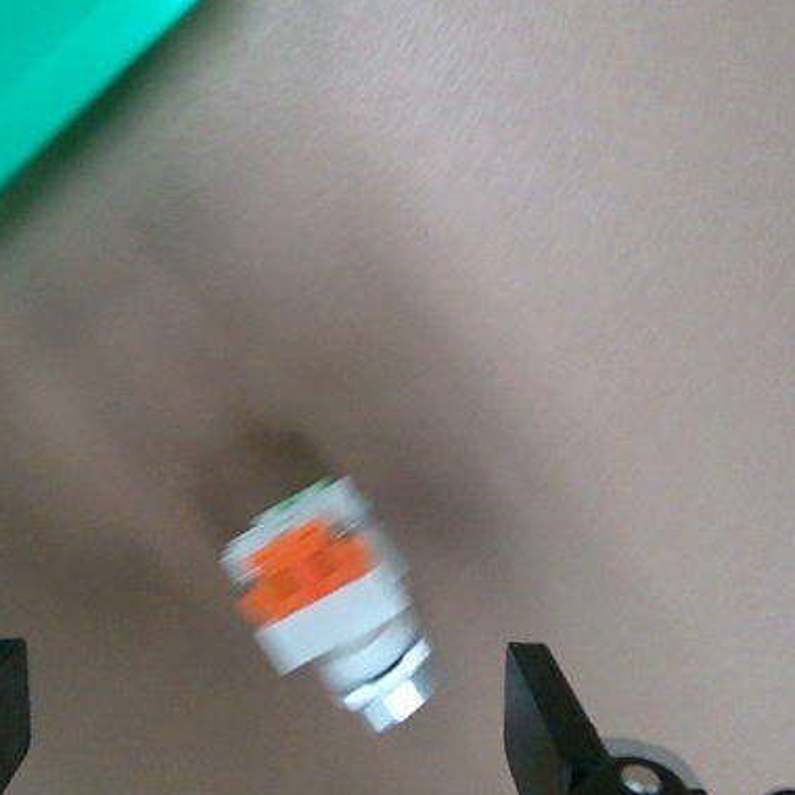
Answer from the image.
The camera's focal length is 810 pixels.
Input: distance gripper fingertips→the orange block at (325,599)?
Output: 5.3 centimetres
